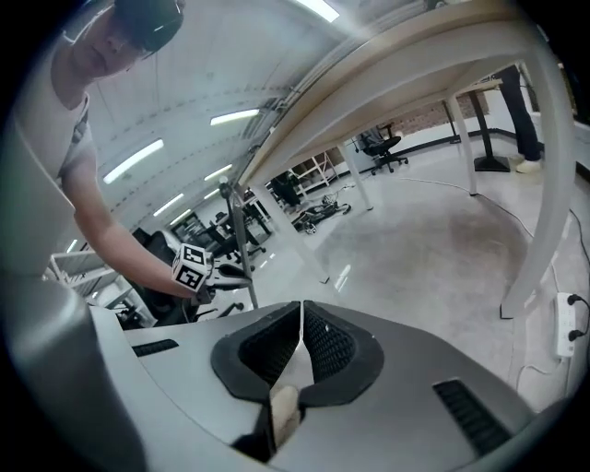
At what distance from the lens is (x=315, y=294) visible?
80.2 cm

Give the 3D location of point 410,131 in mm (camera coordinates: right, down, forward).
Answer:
(2158, -2057, 1900)

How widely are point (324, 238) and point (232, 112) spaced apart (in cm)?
295.5

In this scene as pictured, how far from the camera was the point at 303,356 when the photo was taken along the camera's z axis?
1.801ft

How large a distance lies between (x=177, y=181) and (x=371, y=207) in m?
5.246

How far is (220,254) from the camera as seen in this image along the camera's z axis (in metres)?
1.507

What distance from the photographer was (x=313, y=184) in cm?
380.6

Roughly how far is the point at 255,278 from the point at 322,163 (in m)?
3.279

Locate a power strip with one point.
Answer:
(564, 323)

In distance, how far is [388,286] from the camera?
57.4cm

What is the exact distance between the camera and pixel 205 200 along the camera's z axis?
5014 millimetres

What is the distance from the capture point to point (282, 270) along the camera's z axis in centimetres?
125.8

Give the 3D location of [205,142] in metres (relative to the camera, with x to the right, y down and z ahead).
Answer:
(-2.461, -2.437, 2.790)

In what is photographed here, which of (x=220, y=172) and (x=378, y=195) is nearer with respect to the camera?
(x=378, y=195)

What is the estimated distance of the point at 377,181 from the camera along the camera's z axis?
1809mm

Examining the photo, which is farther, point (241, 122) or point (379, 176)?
point (241, 122)

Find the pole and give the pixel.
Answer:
[241, 238]

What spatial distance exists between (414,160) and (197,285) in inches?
109.71

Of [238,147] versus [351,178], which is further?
[238,147]
